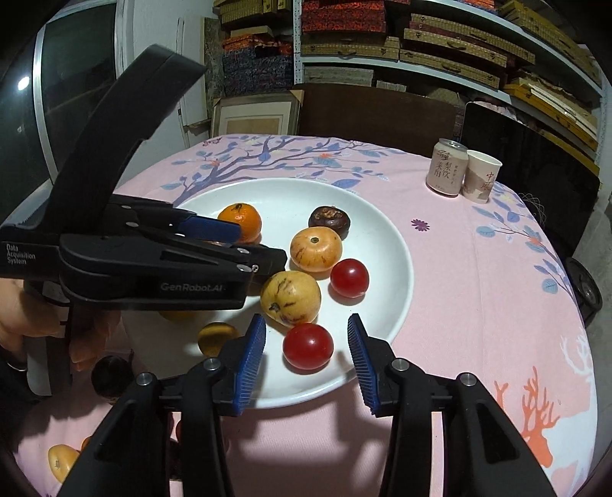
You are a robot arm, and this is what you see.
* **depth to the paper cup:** 11.4 inches
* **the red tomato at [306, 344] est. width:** 1.2 inches
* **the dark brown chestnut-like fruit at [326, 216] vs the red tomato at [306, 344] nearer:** the red tomato
